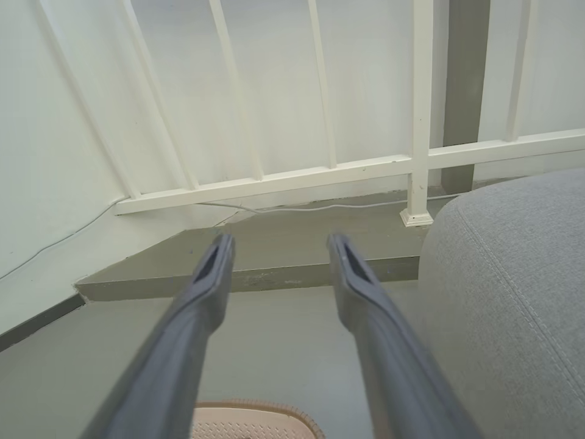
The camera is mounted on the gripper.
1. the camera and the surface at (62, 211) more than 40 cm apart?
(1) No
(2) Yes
2
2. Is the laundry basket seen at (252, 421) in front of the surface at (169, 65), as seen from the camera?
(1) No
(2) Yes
2
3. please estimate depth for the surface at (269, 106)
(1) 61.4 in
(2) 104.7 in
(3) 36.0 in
3
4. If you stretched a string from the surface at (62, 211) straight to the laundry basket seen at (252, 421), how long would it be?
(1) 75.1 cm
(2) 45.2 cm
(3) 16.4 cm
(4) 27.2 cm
1
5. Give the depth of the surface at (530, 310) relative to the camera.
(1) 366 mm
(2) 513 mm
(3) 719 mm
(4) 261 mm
4
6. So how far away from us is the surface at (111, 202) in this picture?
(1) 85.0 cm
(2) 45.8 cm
1
